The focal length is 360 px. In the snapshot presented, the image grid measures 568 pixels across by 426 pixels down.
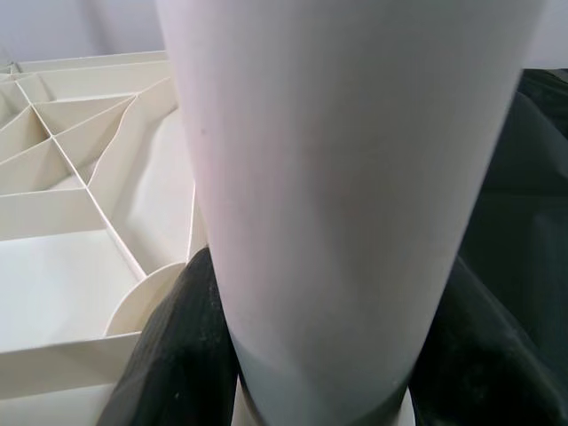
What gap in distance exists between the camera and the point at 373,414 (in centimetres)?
6.2

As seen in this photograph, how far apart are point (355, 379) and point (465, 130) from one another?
0.043m

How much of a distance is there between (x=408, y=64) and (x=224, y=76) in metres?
0.026

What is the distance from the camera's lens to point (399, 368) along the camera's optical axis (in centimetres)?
6.0

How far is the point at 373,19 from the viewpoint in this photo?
0.151 feet

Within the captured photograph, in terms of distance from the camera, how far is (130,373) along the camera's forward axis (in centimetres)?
5.6

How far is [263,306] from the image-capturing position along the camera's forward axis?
0.185ft

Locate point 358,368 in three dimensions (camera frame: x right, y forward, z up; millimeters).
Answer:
(12, 57, -25)

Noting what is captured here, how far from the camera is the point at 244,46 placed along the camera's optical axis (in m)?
0.050

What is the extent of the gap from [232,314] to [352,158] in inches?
1.30

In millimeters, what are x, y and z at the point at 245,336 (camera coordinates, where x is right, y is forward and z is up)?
(-7, 62, -22)

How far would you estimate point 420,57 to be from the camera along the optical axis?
4.9 centimetres

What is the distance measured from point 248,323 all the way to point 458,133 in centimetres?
4.5

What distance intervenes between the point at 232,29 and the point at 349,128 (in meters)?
0.021

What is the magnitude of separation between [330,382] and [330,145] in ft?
0.122

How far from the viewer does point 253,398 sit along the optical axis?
6.7cm

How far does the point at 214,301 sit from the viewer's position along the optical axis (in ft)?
0.204

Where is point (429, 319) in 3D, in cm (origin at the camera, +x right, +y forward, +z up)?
(2.4, 5.9, -1.8)
